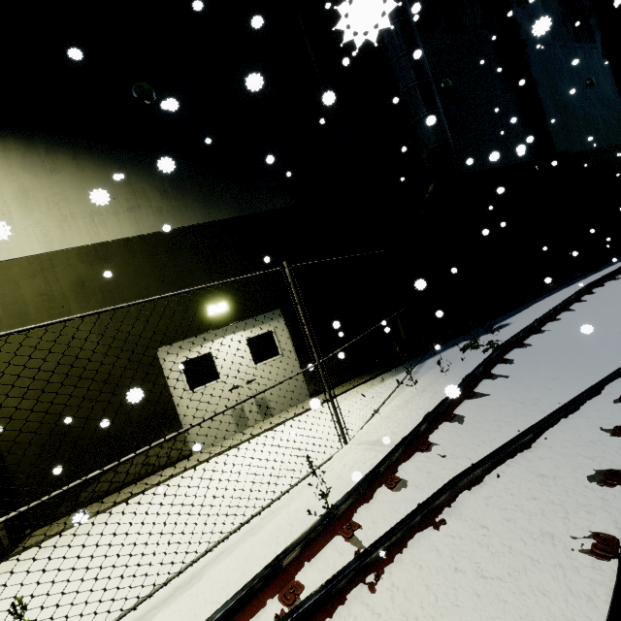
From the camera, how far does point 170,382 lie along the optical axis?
6.89 metres

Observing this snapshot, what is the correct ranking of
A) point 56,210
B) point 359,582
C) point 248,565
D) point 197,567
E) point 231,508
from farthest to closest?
point 56,210
point 231,508
point 197,567
point 248,565
point 359,582

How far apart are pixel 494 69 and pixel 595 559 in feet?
53.2

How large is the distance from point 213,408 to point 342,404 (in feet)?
9.71

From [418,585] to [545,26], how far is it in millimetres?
4564

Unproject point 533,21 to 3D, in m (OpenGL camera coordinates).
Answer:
(9.91, 12.84, -13.81)

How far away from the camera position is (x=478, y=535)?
8.36 feet

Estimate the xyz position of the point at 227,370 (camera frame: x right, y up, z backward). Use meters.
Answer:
(-1.97, -1.42, -7.38)

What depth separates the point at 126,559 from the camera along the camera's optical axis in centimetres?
411

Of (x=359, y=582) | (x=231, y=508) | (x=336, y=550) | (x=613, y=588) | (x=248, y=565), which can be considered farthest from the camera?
(x=231, y=508)

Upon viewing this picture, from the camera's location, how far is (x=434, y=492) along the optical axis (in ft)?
9.73

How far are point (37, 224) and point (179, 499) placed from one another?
594 cm

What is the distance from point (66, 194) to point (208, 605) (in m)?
7.48

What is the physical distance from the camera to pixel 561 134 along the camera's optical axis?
12852mm

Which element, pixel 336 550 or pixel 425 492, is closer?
pixel 336 550

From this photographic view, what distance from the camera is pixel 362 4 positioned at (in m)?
0.96

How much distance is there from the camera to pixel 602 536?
2113 millimetres

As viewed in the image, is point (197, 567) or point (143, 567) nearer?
point (197, 567)

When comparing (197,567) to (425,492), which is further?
(197,567)

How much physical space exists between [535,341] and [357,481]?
16.3ft

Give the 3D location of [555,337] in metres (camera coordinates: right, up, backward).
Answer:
(4.86, -0.53, -6.16)

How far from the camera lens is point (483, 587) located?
2.15m

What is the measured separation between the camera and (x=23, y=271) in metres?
6.03
